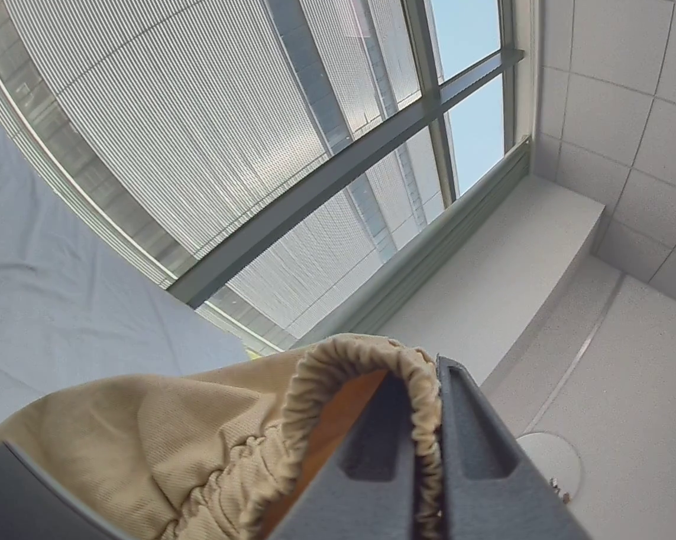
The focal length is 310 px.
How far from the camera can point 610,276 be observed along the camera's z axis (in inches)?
87.53

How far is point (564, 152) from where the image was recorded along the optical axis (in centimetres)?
188.6

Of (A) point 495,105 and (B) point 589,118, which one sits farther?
(A) point 495,105

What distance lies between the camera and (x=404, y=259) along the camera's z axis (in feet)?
6.36

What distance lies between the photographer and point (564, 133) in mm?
1758

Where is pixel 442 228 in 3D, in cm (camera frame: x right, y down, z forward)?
(70.2, -27.0, 199.4)

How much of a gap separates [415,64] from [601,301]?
2.63m

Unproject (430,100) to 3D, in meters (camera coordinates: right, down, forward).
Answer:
(0.504, -0.971, 1.520)

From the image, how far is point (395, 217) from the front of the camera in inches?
74.10

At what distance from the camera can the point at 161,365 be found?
849 millimetres

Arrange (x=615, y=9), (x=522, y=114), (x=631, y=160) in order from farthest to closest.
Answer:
(x=522, y=114), (x=631, y=160), (x=615, y=9)

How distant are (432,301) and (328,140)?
1337mm

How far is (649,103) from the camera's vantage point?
1.02 m

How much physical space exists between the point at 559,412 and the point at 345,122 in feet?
8.58

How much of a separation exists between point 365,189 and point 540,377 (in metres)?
2.10

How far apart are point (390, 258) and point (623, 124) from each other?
1865 millimetres

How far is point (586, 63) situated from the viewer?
1.21 m

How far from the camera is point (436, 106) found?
150.0cm

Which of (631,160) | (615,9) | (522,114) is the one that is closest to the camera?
(615,9)

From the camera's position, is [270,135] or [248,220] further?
[248,220]

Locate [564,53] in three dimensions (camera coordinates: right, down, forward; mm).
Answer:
(1439, -1399, 1295)

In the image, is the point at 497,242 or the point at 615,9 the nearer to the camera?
the point at 615,9

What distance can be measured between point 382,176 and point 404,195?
0.27 m
